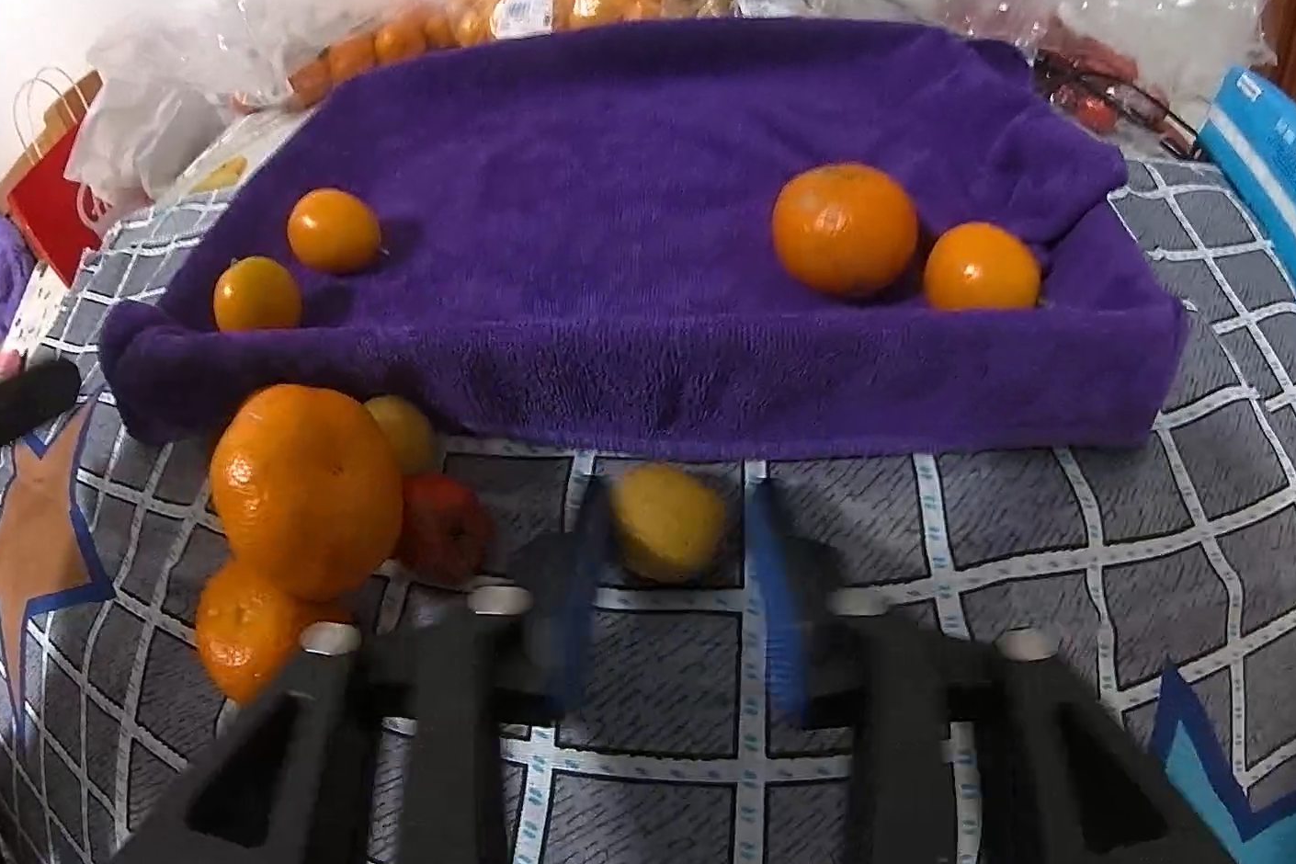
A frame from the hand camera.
To give the orange at (308, 481) more sideways clearance from the yellow-green fruit at (670, 518), which way should the orange at (308, 481) be slid in the image, right or left? Left
To crop this photo so the orange at (308, 481) stays in but the yellow-green fruit at (670, 518) is cut off, which side should I trim from, right or left? Right
